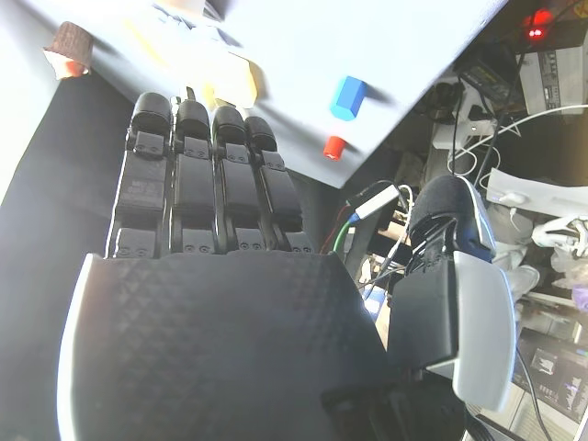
<question>the depth at the point at (243, 64)? In cm, please.</question>
<answer>39.5</answer>
